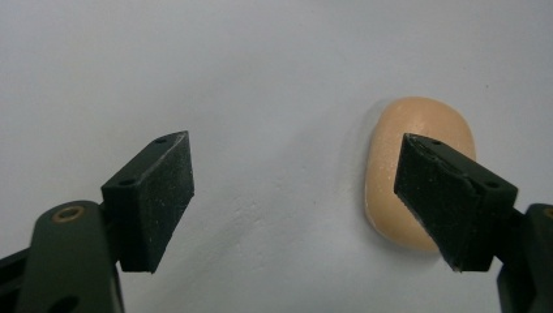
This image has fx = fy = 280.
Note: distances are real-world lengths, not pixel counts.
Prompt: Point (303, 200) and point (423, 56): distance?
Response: 150 mm

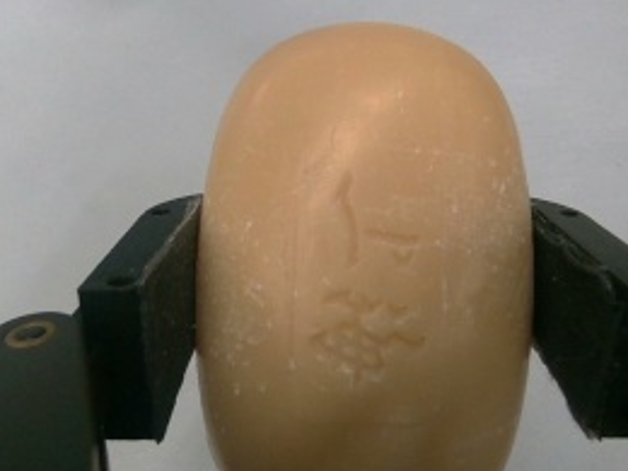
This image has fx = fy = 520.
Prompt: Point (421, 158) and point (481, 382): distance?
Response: 38 mm

